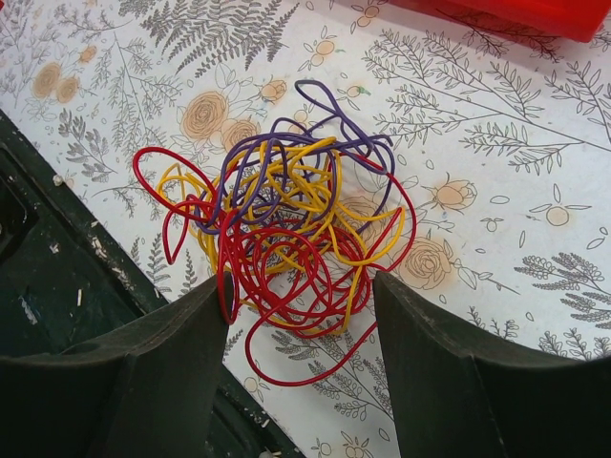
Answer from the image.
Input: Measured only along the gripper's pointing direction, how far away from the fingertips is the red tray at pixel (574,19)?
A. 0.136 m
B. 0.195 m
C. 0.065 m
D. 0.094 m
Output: D
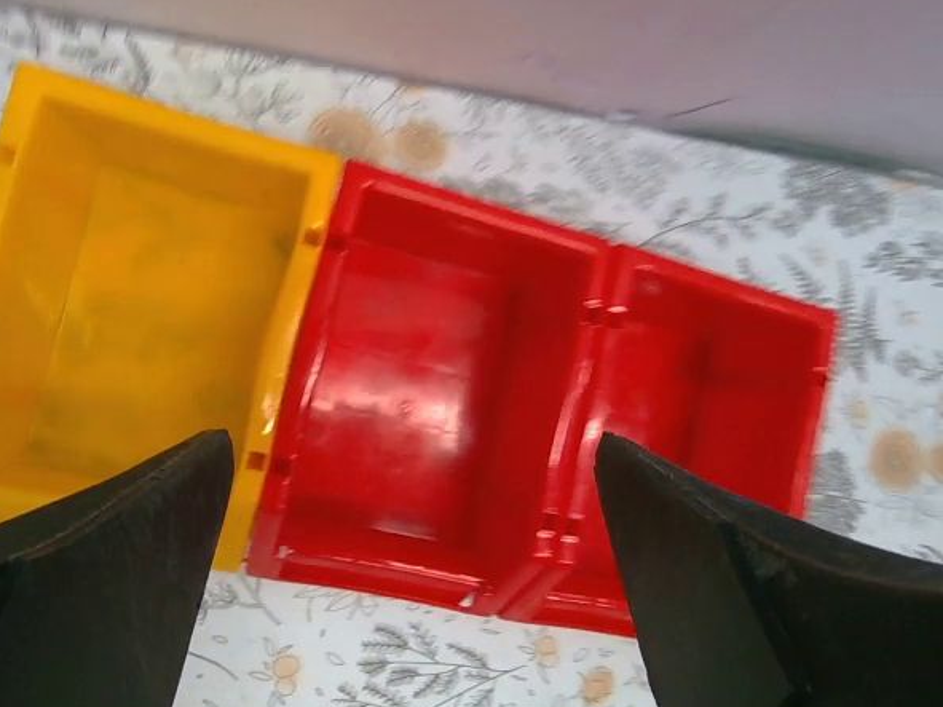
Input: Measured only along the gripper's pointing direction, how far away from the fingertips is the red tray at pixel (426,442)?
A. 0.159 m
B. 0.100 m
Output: B
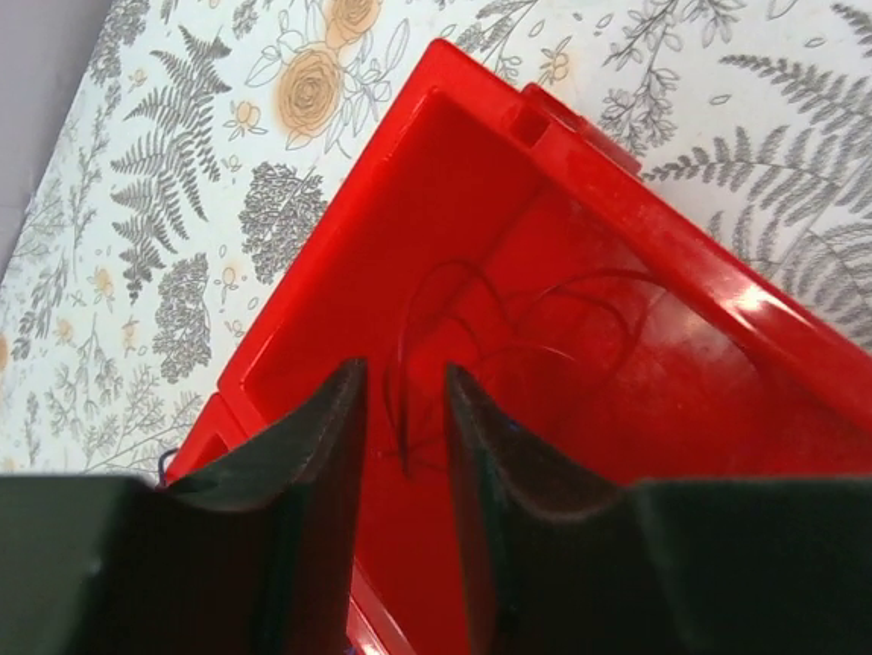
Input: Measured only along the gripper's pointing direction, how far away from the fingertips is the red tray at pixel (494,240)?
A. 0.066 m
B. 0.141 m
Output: A
